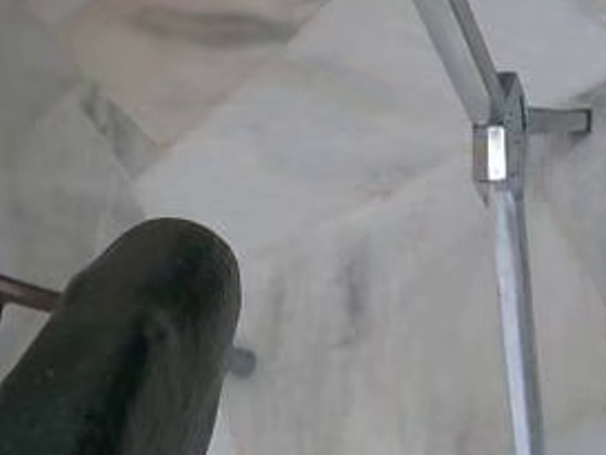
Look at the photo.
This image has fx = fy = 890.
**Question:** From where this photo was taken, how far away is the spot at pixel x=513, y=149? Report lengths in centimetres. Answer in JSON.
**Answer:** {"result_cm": 50.5}

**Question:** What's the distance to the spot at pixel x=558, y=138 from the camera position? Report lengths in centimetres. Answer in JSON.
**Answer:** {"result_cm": 88.0}

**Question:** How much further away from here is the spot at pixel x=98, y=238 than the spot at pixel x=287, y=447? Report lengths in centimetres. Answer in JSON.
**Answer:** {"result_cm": 19.4}

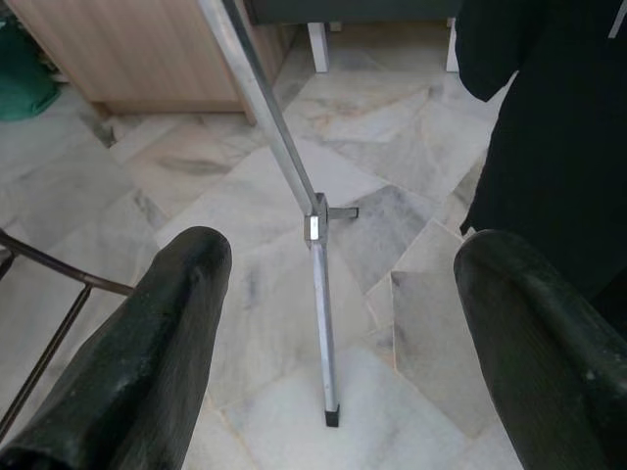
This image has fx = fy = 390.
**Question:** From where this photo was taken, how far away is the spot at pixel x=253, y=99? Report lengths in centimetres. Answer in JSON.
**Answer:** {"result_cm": 31.6}

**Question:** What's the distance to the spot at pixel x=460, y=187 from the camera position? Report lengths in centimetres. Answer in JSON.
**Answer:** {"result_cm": 90.9}

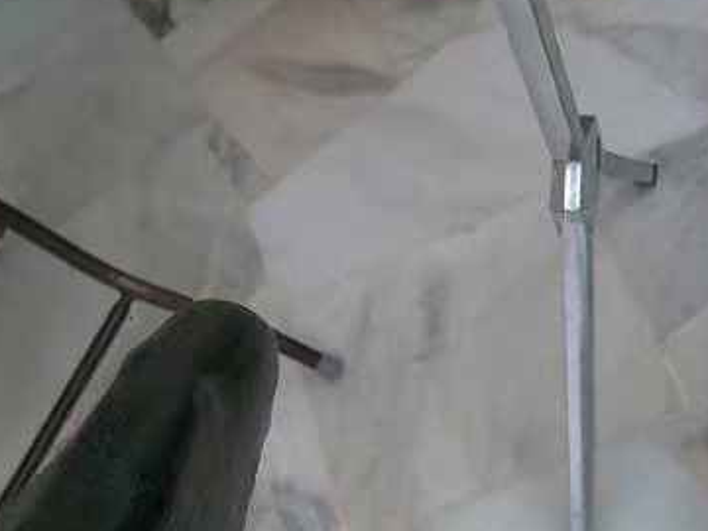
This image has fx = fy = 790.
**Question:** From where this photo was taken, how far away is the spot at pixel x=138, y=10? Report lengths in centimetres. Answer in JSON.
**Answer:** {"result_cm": 135.5}

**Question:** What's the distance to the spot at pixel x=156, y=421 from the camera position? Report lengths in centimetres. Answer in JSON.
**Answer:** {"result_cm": 7.2}

